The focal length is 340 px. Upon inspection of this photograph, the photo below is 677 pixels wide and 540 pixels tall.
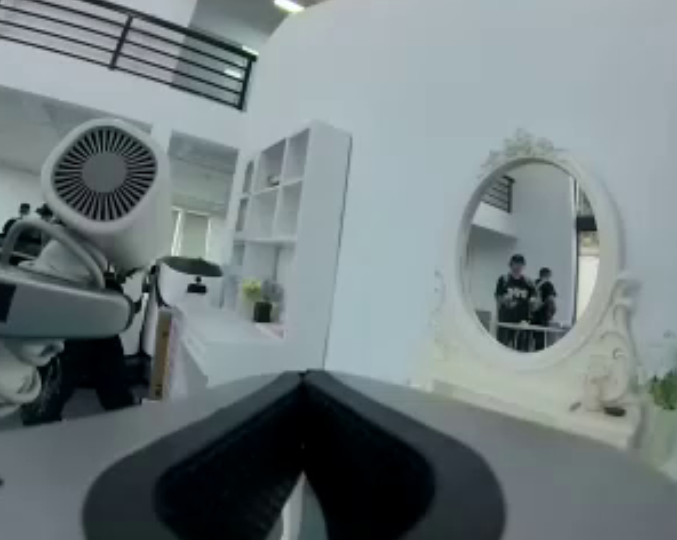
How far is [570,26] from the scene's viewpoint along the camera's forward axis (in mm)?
871

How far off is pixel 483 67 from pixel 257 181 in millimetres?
1571

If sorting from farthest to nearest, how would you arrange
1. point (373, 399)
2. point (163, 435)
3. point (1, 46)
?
point (1, 46) > point (373, 399) > point (163, 435)

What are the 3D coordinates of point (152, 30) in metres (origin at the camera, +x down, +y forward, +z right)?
(-2.692, 2.986, -2.143)

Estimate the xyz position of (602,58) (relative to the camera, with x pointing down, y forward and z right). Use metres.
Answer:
(-0.594, 0.801, 0.836)

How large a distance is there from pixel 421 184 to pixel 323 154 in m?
0.608

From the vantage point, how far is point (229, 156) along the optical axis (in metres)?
3.706

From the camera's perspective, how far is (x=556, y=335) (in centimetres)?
92.8

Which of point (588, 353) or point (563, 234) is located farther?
point (563, 234)

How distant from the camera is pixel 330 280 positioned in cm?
182.7

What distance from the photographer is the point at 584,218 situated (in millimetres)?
895

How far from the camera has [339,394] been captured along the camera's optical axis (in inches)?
3.78

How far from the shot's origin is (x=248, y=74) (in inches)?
141.67

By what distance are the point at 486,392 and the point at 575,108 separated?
88.7 cm

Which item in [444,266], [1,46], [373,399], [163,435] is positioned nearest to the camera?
[163,435]

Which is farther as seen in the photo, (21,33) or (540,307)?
(21,33)

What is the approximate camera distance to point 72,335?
150mm

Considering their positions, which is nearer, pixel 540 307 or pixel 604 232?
pixel 604 232

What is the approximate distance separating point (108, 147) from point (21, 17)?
458.5 cm

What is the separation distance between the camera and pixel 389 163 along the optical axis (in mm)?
1565

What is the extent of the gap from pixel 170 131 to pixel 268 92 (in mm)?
1166

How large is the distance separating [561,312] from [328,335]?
115.1cm

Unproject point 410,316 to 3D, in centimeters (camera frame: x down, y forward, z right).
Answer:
(18.8, 138.1, 28.3)
